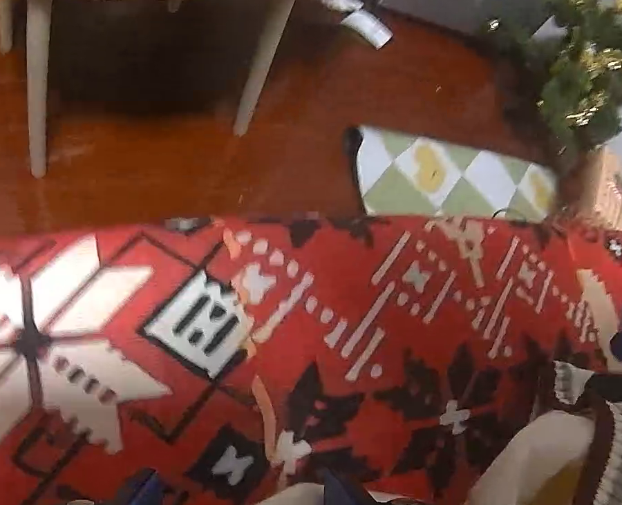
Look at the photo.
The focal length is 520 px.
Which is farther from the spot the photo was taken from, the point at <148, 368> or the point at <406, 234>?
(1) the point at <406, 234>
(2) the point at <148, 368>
1

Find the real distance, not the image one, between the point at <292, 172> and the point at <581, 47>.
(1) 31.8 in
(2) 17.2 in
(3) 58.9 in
1

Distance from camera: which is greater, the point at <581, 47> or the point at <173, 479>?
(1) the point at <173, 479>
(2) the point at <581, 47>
2

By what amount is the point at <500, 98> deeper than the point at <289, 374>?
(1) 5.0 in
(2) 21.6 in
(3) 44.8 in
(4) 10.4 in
3

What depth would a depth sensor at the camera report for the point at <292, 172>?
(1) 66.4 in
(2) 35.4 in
2

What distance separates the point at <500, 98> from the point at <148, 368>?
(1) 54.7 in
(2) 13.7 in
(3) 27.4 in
1

